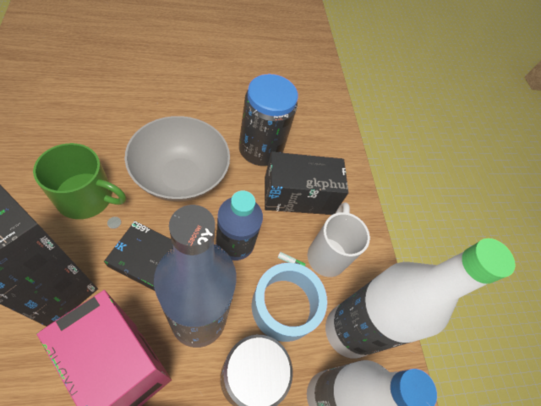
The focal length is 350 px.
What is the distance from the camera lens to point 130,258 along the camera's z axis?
49.3 centimetres

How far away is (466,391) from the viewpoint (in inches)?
45.47

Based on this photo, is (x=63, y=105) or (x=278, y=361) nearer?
(x=278, y=361)

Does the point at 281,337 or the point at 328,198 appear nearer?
the point at 281,337

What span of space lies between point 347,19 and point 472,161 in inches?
42.87

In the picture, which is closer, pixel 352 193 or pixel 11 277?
pixel 11 277

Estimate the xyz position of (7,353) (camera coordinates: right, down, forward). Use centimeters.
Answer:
(-32.5, 18.5, 43.7)

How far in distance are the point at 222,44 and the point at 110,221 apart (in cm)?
46.8

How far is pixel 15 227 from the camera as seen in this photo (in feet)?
1.00

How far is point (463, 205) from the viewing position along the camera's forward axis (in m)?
1.53

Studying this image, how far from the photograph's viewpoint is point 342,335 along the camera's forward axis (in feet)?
1.49

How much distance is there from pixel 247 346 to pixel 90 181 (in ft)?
0.99

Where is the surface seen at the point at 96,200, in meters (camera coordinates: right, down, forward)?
(-0.253, -0.004, 0.516)

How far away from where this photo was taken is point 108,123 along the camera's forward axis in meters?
0.63

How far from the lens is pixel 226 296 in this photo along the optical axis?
0.32 meters

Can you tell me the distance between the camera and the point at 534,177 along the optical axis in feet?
5.54

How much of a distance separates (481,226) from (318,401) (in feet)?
4.48
